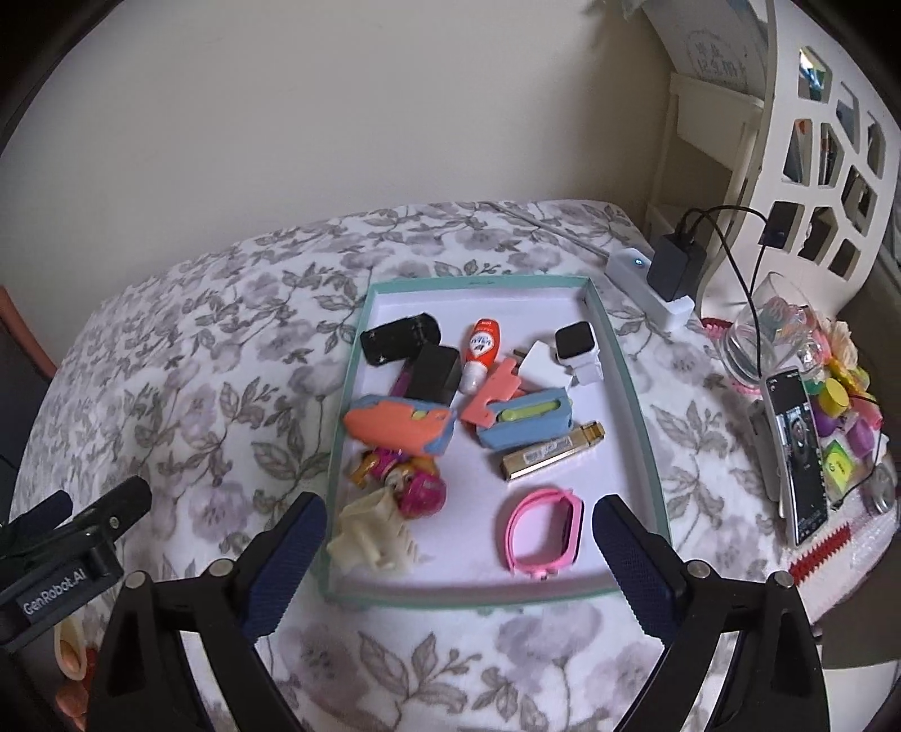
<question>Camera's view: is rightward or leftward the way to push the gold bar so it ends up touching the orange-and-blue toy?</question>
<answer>Leftward.</answer>
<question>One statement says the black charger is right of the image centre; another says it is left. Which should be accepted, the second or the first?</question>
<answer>The first.</answer>
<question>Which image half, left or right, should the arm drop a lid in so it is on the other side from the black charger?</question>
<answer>Left.</answer>
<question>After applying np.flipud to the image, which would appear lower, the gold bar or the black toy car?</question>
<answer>The black toy car.</answer>
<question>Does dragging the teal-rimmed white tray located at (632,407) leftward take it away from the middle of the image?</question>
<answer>No.</answer>
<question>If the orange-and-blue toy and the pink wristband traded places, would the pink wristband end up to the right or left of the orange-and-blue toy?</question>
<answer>Left.</answer>
